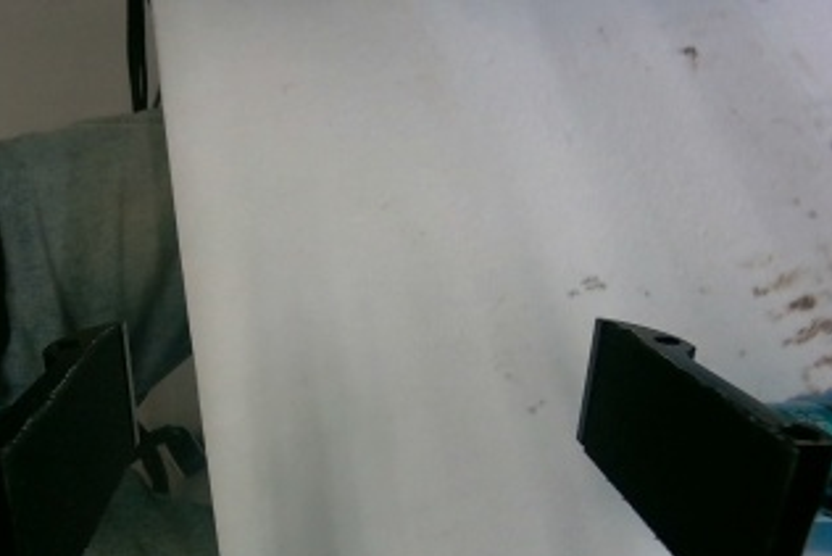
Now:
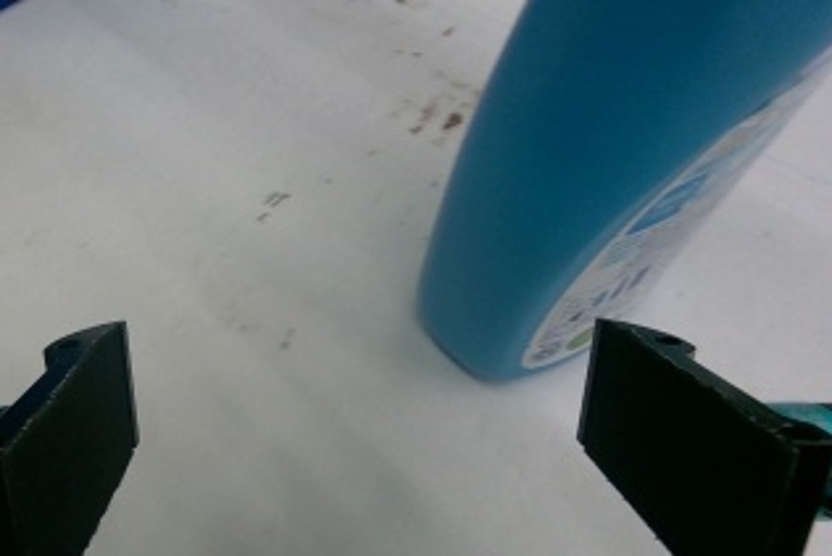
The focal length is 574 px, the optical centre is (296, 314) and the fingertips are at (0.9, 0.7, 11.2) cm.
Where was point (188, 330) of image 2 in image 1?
[466, 351]
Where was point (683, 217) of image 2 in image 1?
out of view
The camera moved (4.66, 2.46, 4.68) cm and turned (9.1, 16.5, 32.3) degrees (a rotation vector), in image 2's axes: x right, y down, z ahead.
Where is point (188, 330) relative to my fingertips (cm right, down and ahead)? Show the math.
Match in image 1: (466, 351)
Lens distortion: small
With the camera's turn undone = (466, 351) rotated by (-9.1, -16.5, -32.3) degrees = (323, 387)
Shift in x = 323 - 188 = 135 px
Pixels from centre = 323 - 296 = 27 px
Depth = (focal length × move right - pixels from centre × move ahead) / shift = (574 × 4.66 - 27 × 4.68) / 135 = (2674.84 - 126.36) / 135 = 2548.48 / 135 = 18.9 cm
Right of the camera = (x - centre x) × depth / focal length = (188 - 296) × 18.9 / 574 = -3.6 cm
Down from the camera = (y - centre y) × depth / focal length = (330 - 314) × 18.9 / 574 = 0.5 cm
From the fingertips = (right, down, depth) - fingertips = (-3.6, 0.5, 18.9) - (0.9, 0.7, 11.2) = (-4.5, -0.2, 7.7) cm
Between the fingers? no
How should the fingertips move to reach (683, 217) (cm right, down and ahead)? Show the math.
Match in image 1: out of view, so can't triangulate
Depth by eye ≈ 12.8 cm
Right of the camera = (x - centre x) × depth / focal length = (683 - 296) × 12.8 / 574 = 8.6 cm
Down from the camera = (y - centre y) × depth / focal length = (217 - 314) × 12.8 / 574 = -2.2 cm
From the fingertips = (right, down, depth) - fingertips = (8.6, -2.2, 12.8) - (0.9, 0.7, 11.2) = (7.7, -2.9, 1.6) cm
Between the fingers? no
